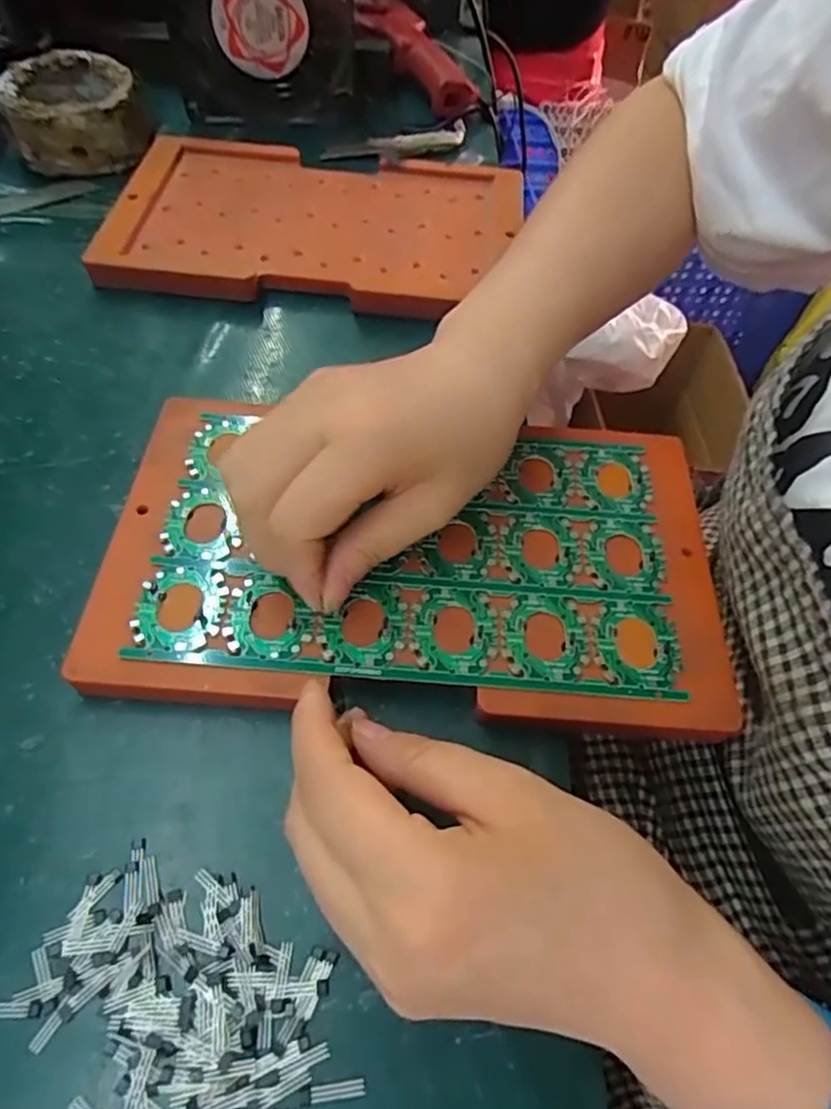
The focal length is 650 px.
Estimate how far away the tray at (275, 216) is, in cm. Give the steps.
Opposite edges: (111, 208), (506, 247)
Physical span ≈ 24.0 cm
Apparent span = sqrt((506 - 111)^2 + (247 - 208)^2) = 397 px
Distance = focal length * physical span / apparent span = 650 * 24.0 / 397 = 39.3 cm
